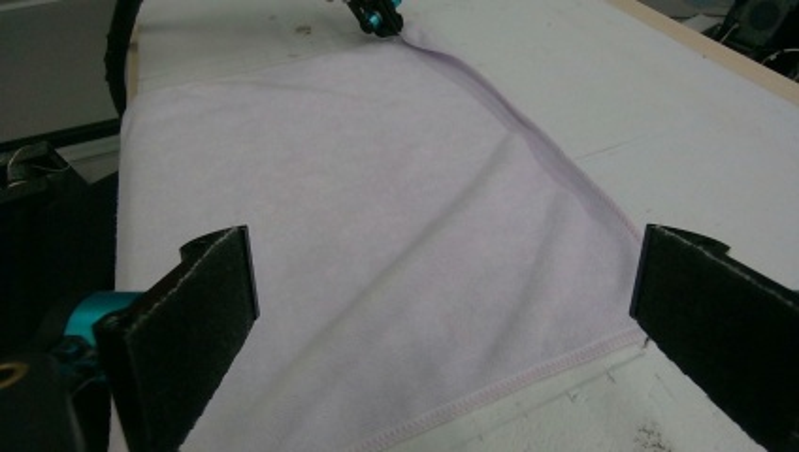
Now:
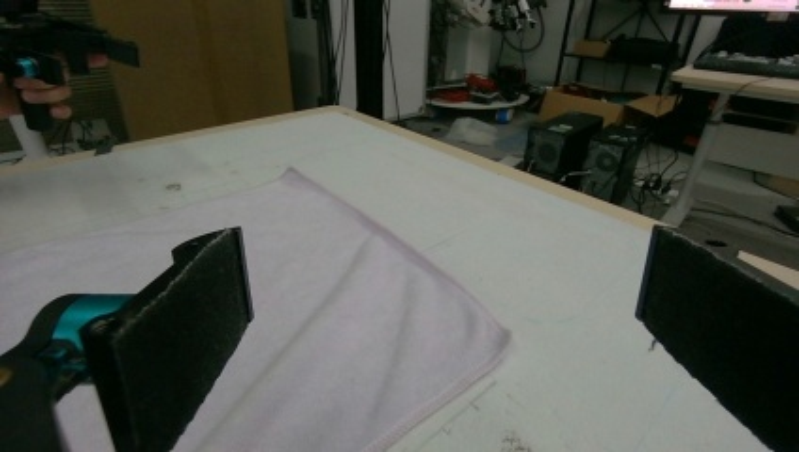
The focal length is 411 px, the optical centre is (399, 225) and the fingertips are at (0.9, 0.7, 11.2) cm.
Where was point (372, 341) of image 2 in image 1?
[500, 266]
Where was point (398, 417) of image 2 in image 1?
[518, 367]
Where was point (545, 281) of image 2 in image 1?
[740, 231]
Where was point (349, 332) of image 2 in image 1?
[475, 249]
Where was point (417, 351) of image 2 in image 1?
[552, 291]
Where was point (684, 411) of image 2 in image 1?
out of view
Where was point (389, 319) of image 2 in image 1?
[524, 242]
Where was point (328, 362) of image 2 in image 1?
[448, 281]
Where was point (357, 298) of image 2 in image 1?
[490, 207]
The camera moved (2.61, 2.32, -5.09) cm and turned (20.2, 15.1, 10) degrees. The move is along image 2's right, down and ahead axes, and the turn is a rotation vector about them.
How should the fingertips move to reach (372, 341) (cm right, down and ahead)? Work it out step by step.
Same point in image 1: (500, 266)
Lens distortion: small
Without the rotation = (500, 266) rotated by (-20.2, -15.1, -10) degrees = (413, 410)
Disparity in y = 410 - 341 = 69 px
Pixels from centre = 410 - 225 = 185 px
Depth = (focal length * move down - pixels from centre * move ahead) / disparity = (411 * 2.32 - 185 * (-5.09)) / 69 = (953.52 - (-941.65)) / 69 = 1895.17 / 69 = 27.5 cm
Right of the camera = (x - centre x) * depth / focal length = (372 - 399) * 27.5 / 411 = -1.8 cm
Down from the camera = (y - centre y) * depth / focal length = (341 - 225) * 27.5 / 411 = 7.8 cm
Offset = (right, down, depth) - fingertips = (-1.8, 7.8, 27.5) - (0.9, 0.7, 11.2) = (-2.7, 7.1, 16.3) cm
Would the fingertips close on that exact spot? no
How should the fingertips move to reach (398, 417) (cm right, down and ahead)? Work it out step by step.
Same point in image 1: (518, 367)
Lens distortion: small
Without the rotation = (518, 367) rotated by (-20.2, -15.1, -10) degrees = (458, 527)
Disparity in y = 527 - 417 = 110 px
Pixels from centre = 527 - 225 = 302 px
Depth = (focal length * move down - pixels from centre * move ahead) / disparity = (411 * 2.32 - 302 * (-5.09)) / 110 = (953.52 - (-1537.18)) / 110 = 2490.7 / 110 = 22.6 cm
Right of the camera = (x - centre x) * depth / focal length = (398 - 399) * 22.6 / 411 = -0.1 cm
Down from the camera = (y - centre y) * depth / focal length = (417 - 225) * 22.6 / 411 = 10.6 cm
Offset = (right, down, depth) - fingertips = (-0.1, 10.6, 22.6) - (0.9, 0.7, 11.2) = (-1.0, 9.9, 11.4) cm
Would the fingertips close on that exact spot? no
